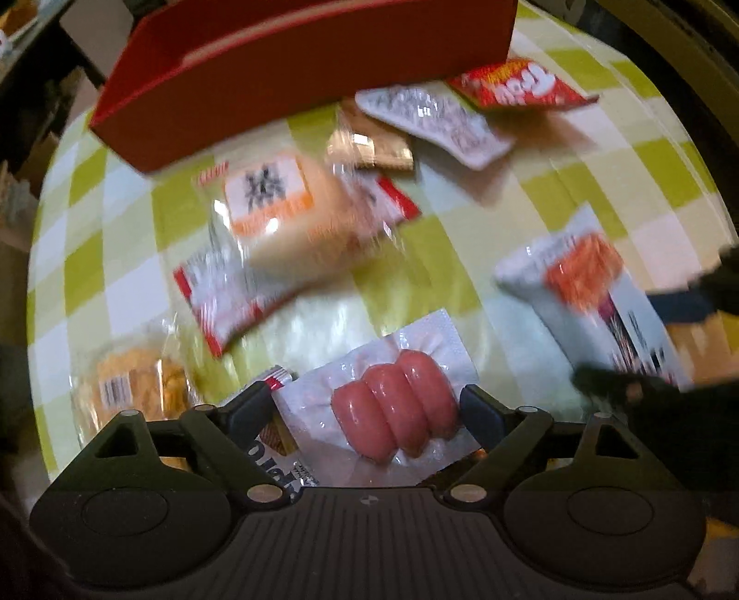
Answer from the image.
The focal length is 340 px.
1. Check whether the distance from the camera to the point at (592,359) exceeds 26 centimetres.
1) No 2) Yes
1)
2. Need depth of the point at (161,86) from the camera.
1) 13.6 centimetres 2) 7.9 centimetres
1)
3. Say the depth of the point at (360,273).
1) 16.8 centimetres 2) 10.7 centimetres
1)
4. How far away does the point at (128,316) sit from the point where this was shot?
1) 36.6 centimetres 2) 17.8 centimetres 3) 8.7 centimetres 4) 75.1 centimetres
2)
5. Can you tell how far the point at (277,56) is from the camera?
1) 14.6 centimetres 2) 21.8 centimetres
1)
6. I'd like to know the distance between the point at (360,273) and the point at (354,167).
1) 5.9 centimetres 2) 9.5 centimetres 3) 15.5 centimetres
1)
7. Report the depth value at the point at (354,167).
1) 8.9 centimetres 2) 33.6 centimetres 3) 17.3 centimetres
3)
8. From the camera, how far is the point at (241,112)?
1) 46.1 centimetres 2) 17.9 centimetres 3) 28.8 centimetres 4) 74.0 centimetres
2)
